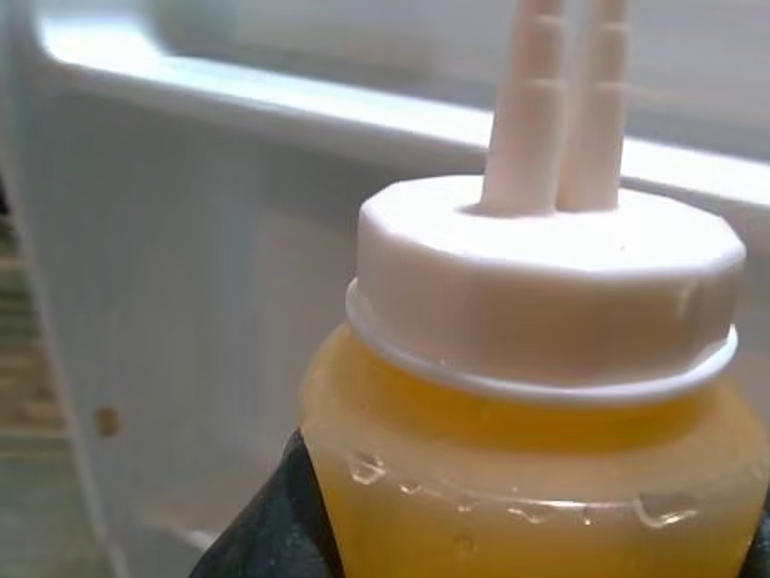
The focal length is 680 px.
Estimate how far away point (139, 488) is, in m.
0.315
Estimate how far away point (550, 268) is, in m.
0.055
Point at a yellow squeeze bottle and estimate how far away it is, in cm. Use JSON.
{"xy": [543, 466], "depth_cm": 5.8}
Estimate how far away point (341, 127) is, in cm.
17.6
